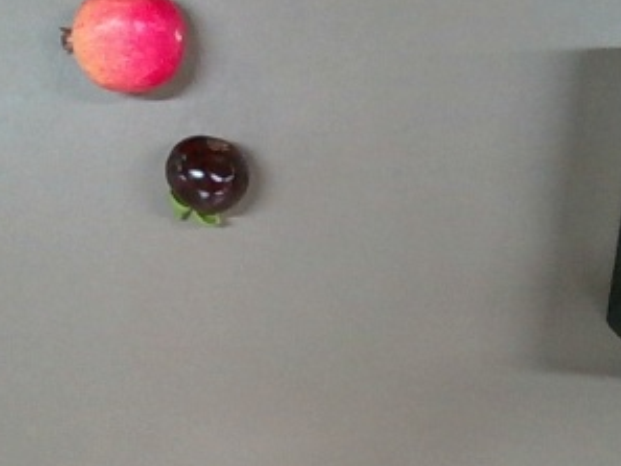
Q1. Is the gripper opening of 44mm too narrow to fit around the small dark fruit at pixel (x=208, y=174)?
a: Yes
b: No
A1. a

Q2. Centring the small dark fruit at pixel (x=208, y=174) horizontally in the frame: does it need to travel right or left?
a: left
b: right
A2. b

